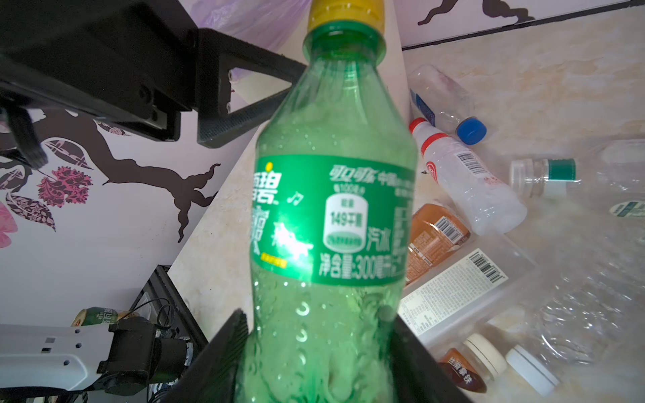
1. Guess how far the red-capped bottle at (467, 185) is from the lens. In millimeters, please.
257 mm
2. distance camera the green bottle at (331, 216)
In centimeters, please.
5.9 cm
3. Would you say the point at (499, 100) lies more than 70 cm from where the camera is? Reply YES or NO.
NO
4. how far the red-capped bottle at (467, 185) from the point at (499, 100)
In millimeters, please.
188 mm
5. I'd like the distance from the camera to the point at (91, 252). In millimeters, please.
549 mm
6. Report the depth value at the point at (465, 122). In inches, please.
12.3 in
